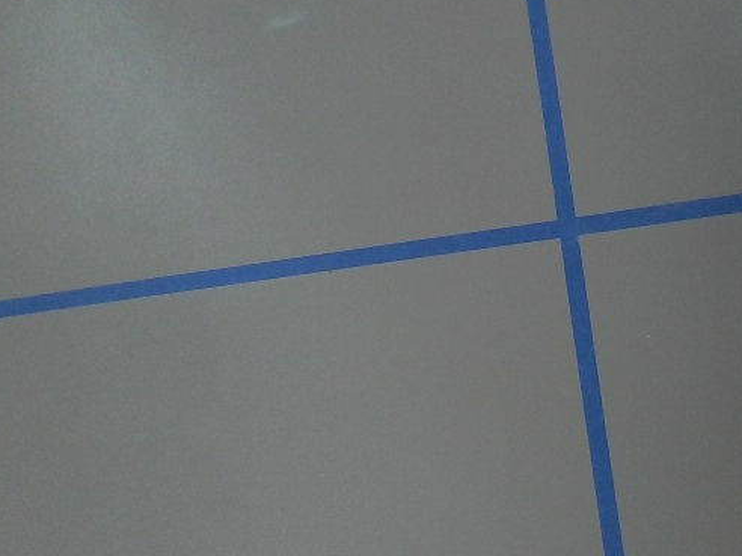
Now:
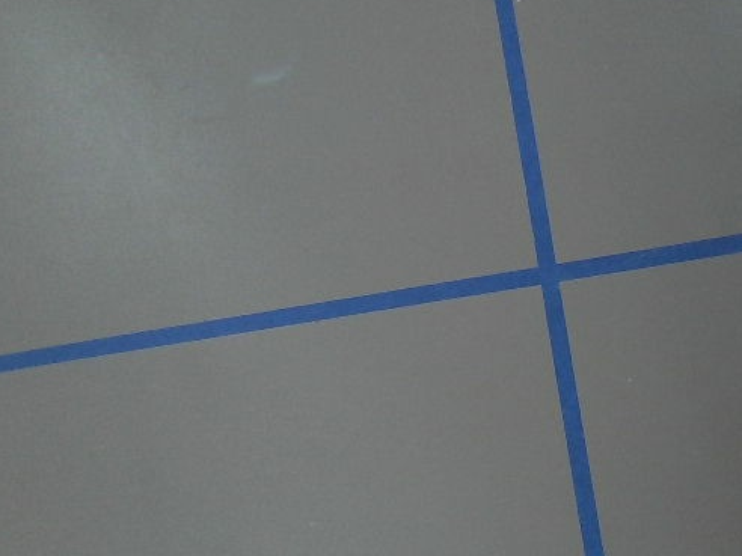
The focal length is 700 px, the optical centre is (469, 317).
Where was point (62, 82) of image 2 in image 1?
[73, 22]
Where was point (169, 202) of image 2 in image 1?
[180, 147]
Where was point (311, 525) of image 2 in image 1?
[319, 477]
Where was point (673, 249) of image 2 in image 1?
[696, 204]
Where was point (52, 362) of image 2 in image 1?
[58, 308]
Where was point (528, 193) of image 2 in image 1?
[549, 144]
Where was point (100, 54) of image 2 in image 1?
out of view
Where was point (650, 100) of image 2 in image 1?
[677, 50]
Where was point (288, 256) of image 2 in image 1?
[301, 204]
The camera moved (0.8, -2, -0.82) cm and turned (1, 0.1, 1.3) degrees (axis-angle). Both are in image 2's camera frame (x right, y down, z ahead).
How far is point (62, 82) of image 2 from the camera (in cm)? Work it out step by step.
Match in image 1: (73, 22)
Lens distortion: small
With the camera's turn undone = (73, 22) rotated by (-1, -0.1, -1.3) degrees = (68, 45)
Parallax in y = 45 − 82 = -37 px
Pixels from centre = 45 − 317 = -272 px
Depth = (focal length × move down − pixels from centre × move ahead) / parallax = (700 × (-2) − (-272) × (-0.82)) / (-37) = (-1400 − 223.04) / (-37) = -1623.04 / (-37) = 43.9 cm
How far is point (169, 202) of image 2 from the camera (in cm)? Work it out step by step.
Match in image 1: (180, 147)
Lens distortion: small
With the camera's turn undone = (180, 147) rotated by (-1, -0.1, -1.3) degrees = (176, 166)
Parallax in y = 166 − 202 = -36 px
Pixels from centre = 166 − 317 = -151 px
Depth = (focal length × move down − pixels from centre × move ahead) / parallax = (700 × (-2) − (-151) × (-0.82)) / (-36) = (-1400 − 123.82) / (-36) = -1523.82 / (-36) = 42.3 cm
